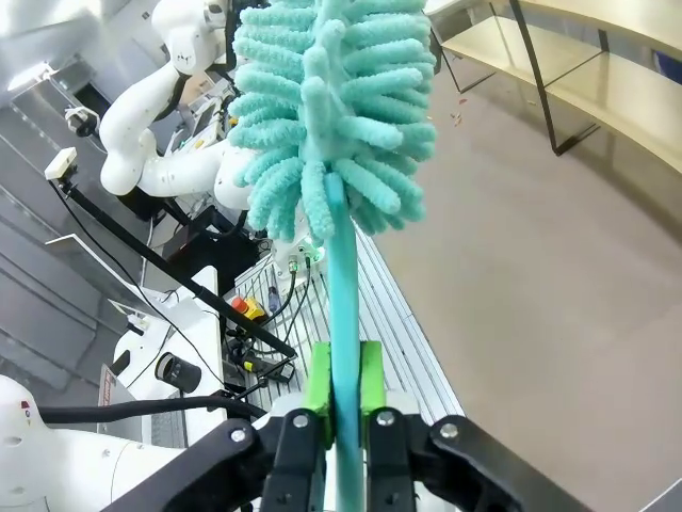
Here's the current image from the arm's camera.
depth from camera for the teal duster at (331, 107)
About 0.10 metres.
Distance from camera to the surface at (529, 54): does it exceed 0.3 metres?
Yes.
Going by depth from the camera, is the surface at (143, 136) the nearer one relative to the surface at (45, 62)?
Yes.
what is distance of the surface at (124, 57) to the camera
About 4.58 metres.
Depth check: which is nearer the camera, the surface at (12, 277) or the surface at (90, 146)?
The surface at (12, 277).
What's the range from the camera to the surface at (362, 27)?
About 0.10 metres.
